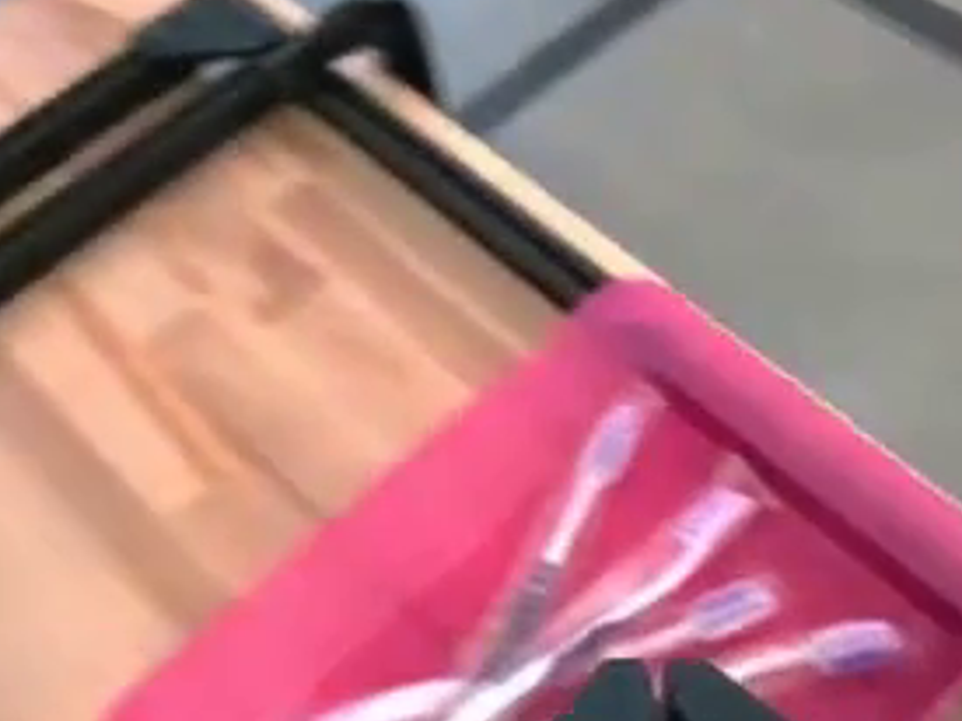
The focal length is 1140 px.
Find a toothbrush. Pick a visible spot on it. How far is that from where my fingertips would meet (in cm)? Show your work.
Where the fingertips would meet: at (679, 716), depth ~ 10.9 cm
Toothbrush: at (617, 432), depth ~ 42.0 cm
Ahead = object depth - fingertip depth = 42.0 - 10.9 = 31.1 cm
Right of the fingertips ~ 0.7 cm
Down from the fingertips ~ -5.2 cm
Distance = sqrt(ahead**2 + right**2 + down**2) = sqrt(31.1**2 + 0.7**2 + (-5.2)**2) = 31.5 cm
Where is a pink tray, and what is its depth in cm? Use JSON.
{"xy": [358, 621], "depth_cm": 41.6}
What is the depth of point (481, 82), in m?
1.70
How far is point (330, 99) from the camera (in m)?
0.54
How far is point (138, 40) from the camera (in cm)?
55.5
